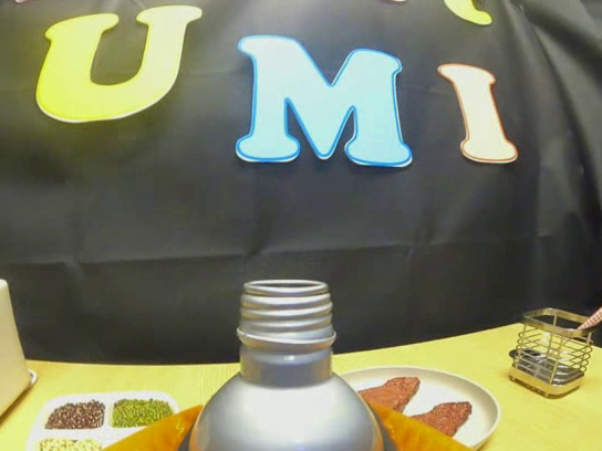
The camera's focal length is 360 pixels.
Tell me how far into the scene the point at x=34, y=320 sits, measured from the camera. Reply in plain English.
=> The distance between the lens and the point at x=34, y=320 is 0.449 metres.
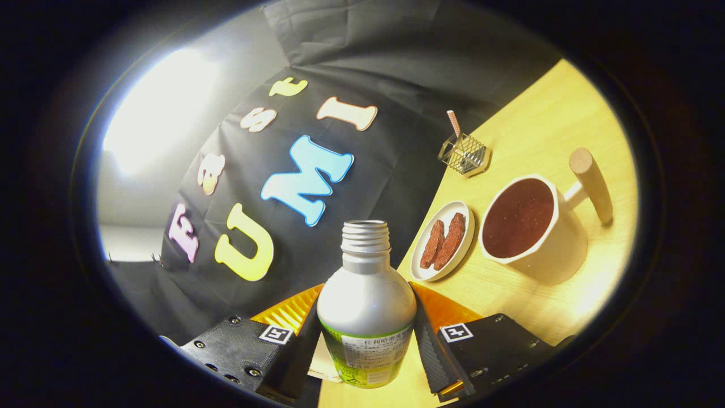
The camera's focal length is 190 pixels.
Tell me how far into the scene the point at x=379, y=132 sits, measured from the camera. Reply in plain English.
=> The distance between the lens and the point at x=379, y=132 is 0.700 metres.
